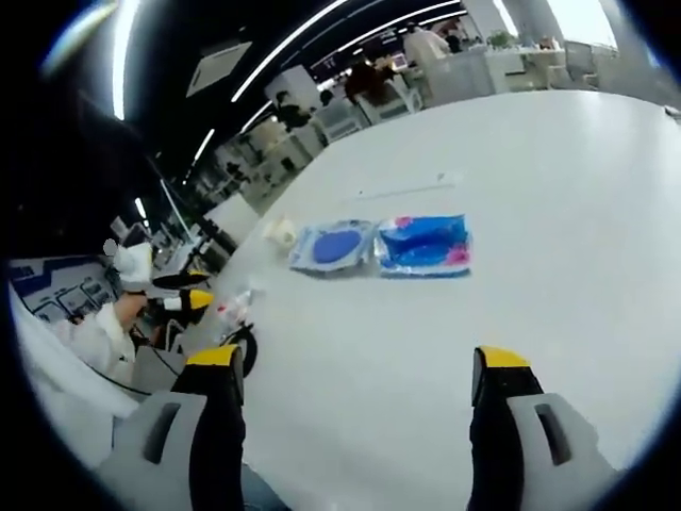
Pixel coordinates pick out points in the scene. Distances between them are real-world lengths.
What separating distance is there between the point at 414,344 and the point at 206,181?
19.219 ft

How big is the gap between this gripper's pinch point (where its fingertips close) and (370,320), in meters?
0.15

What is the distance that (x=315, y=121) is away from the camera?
10.622ft

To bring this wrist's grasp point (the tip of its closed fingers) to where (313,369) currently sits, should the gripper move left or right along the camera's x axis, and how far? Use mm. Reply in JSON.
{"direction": "left", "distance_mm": 64}

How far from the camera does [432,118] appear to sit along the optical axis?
669mm

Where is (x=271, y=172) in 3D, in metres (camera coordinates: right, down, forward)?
(-1.852, -1.742, 4.711)

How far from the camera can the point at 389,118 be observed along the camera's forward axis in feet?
7.50

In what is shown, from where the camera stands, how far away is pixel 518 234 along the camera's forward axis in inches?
9.22

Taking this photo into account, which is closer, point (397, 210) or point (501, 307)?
point (501, 307)

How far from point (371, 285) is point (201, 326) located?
554mm

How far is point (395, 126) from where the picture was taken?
798 mm

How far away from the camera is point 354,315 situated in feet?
0.97

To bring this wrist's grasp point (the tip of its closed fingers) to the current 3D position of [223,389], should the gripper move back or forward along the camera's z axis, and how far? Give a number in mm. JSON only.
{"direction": "back", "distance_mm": 65}

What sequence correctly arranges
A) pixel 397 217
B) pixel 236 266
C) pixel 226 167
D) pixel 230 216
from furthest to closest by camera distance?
1. pixel 226 167
2. pixel 230 216
3. pixel 236 266
4. pixel 397 217

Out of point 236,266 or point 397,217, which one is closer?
point 397,217

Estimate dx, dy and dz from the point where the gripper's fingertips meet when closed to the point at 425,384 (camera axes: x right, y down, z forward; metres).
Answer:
(0.061, 0.081, 0.059)

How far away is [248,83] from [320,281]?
5526 mm

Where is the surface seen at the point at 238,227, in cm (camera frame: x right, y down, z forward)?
(-112.6, -21.5, 201.5)

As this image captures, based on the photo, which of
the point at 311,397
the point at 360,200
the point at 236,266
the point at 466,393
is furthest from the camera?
the point at 236,266

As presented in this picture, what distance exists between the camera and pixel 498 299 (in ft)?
0.67

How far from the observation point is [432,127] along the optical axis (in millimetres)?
606

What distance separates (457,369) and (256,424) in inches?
11.30

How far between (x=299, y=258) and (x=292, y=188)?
0.54 meters

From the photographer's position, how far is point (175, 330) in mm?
1203

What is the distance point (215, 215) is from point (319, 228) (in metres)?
2.09

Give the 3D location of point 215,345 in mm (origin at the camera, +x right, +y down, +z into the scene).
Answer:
(-328, 231, 428)

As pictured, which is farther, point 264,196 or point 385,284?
point 264,196
